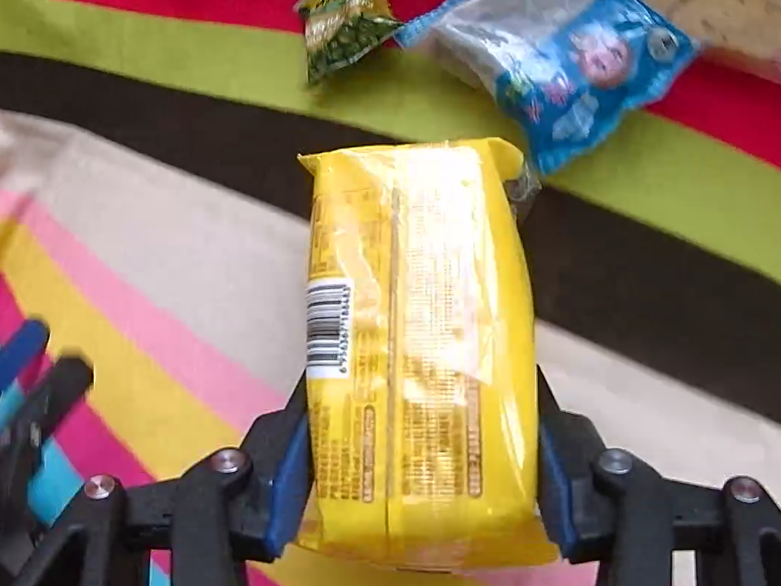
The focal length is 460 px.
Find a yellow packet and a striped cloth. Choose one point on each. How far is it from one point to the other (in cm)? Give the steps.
Yellow packet: pixel (420, 347), depth ≈ 9.3 cm
Striped cloth: pixel (750, 258), depth ≈ 12.0 cm
Gap across the image ≈ 10.8 cm
Depth gap = 12.0 - 9.3 = 2.7 cm
Total distance = √(gap across the image² + depth gap²) = √(10.8² + 2.7²) = 11.1 cm
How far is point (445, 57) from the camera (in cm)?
15.0
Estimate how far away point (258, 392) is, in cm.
14.8
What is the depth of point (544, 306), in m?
0.134
